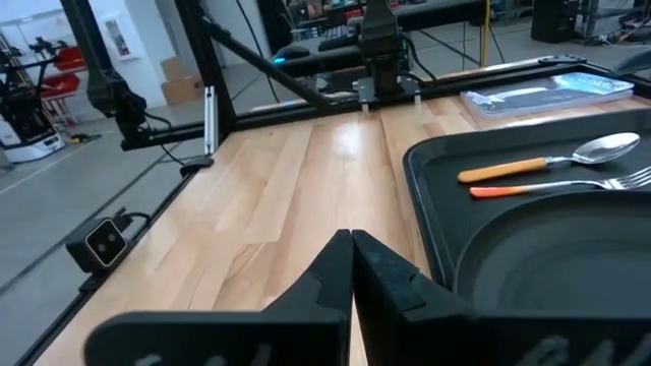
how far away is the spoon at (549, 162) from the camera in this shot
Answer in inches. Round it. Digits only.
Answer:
15
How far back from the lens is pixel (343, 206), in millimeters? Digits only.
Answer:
403
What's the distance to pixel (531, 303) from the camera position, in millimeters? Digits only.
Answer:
234
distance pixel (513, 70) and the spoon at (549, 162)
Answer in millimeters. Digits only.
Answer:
408
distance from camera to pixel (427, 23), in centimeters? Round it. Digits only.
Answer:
109
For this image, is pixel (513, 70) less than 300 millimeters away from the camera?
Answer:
no
